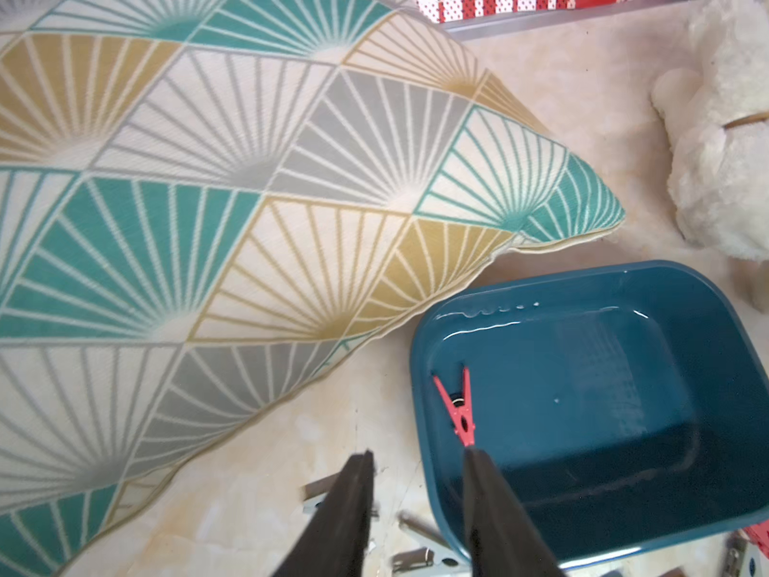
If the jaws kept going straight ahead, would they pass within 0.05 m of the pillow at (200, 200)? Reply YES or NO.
NO

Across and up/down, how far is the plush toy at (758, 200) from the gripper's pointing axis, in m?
0.260 right; 0.032 up

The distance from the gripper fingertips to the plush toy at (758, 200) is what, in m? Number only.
0.319

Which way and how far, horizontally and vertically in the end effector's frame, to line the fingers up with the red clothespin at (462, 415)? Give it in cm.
3.8 right; 11.5 down

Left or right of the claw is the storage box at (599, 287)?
right

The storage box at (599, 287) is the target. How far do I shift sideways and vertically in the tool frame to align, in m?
0.152 right; 0.035 down

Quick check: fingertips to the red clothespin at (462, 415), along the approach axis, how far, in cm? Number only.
12.5

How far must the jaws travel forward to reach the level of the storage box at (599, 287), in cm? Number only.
17.6

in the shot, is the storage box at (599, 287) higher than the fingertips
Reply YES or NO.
YES

